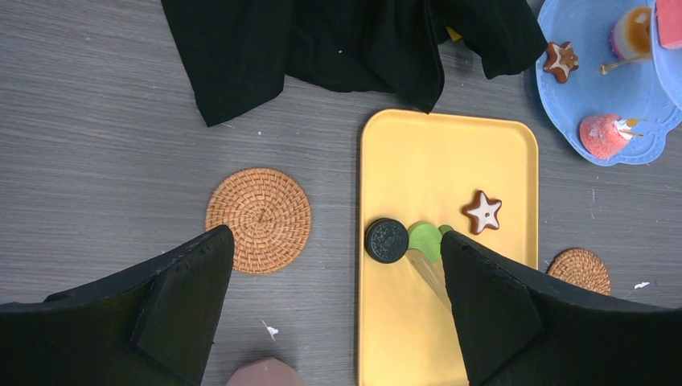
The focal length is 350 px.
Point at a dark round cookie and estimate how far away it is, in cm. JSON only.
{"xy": [387, 237], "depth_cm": 34.9}
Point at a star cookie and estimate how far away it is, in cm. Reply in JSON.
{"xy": [482, 211], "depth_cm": 38.3}
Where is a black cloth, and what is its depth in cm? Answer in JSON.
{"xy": [351, 44], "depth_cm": 33.0}
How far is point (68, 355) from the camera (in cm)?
6.0
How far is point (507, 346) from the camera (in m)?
0.089
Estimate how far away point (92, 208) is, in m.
0.288
